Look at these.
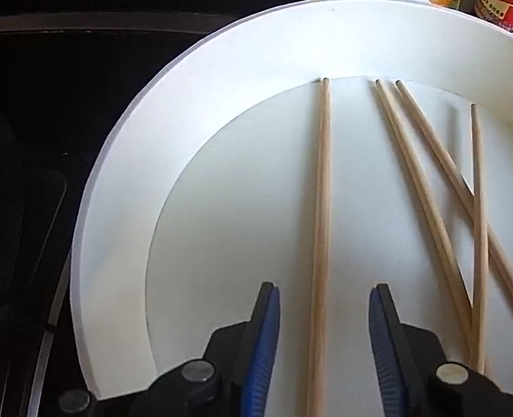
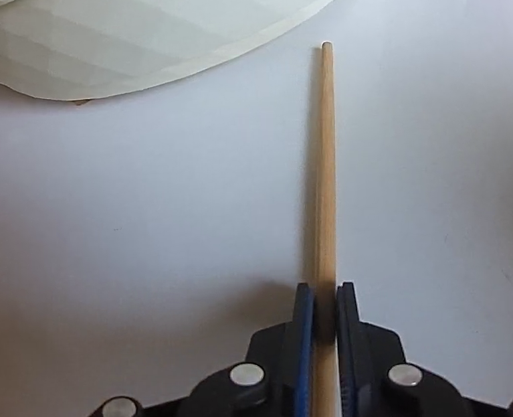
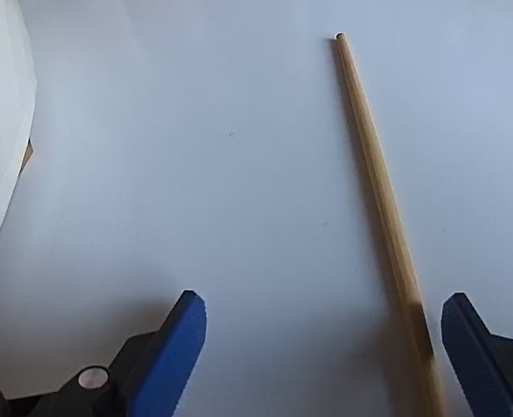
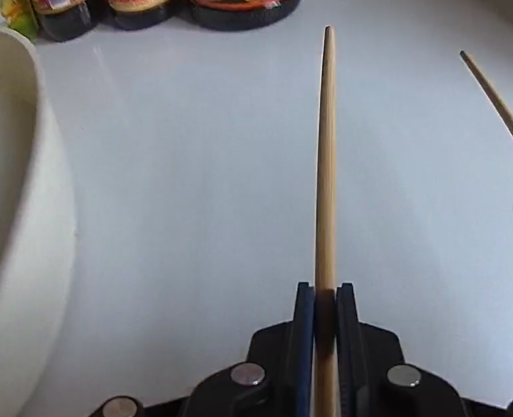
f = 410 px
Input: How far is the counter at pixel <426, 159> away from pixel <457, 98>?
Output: 2.7 inches
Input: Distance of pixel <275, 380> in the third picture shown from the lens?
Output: 4.8 inches
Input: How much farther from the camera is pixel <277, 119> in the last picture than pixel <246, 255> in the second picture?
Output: 4.8 inches
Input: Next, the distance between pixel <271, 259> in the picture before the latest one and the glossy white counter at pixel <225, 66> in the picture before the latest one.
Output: 3.8 inches
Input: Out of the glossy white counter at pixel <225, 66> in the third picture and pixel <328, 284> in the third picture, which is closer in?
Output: pixel <328, 284> in the third picture
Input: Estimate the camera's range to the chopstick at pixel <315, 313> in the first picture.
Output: 7.1 inches
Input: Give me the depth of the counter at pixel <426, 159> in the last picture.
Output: 9.4 inches
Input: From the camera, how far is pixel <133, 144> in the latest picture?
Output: 10.2 inches
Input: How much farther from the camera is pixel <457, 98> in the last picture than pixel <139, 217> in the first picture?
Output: 3.1 inches
